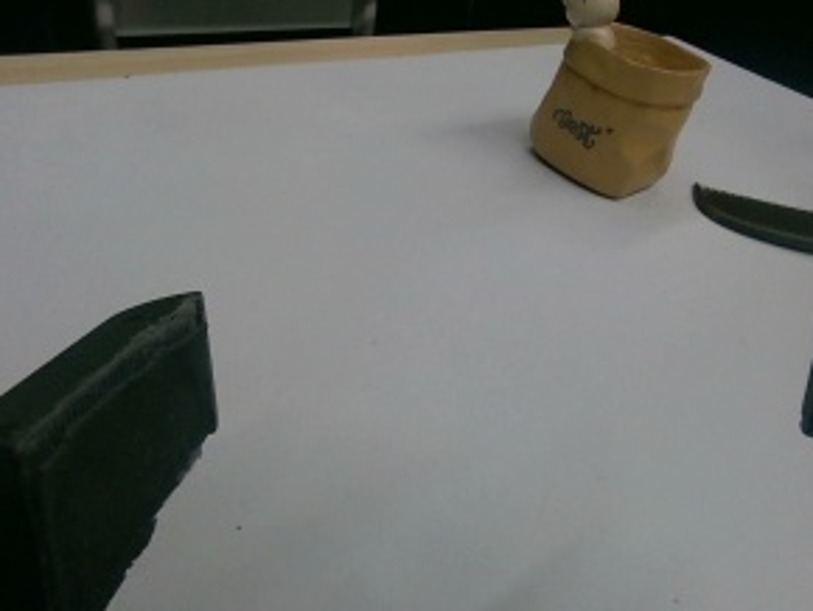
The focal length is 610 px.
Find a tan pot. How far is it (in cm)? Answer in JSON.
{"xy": [626, 91], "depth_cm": 31.6}
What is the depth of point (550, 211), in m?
0.332
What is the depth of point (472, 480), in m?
0.190
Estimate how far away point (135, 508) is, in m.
0.068
